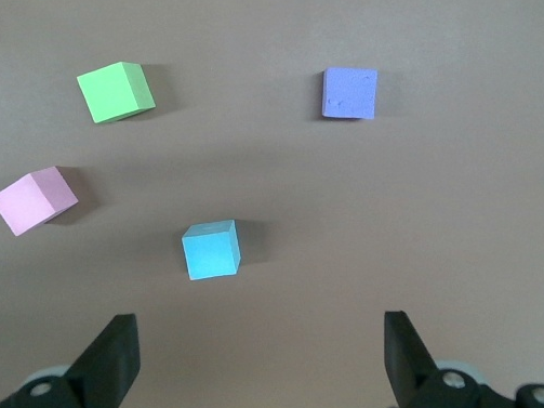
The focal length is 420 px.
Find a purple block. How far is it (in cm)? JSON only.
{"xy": [41, 195], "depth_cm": 52.3}
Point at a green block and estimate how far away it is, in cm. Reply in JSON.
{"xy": [116, 90], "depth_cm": 50.4}
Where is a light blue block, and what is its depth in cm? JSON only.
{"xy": [212, 245], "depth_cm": 53.0}
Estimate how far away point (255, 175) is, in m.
0.579
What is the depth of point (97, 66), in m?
0.559
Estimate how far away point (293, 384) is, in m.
0.626
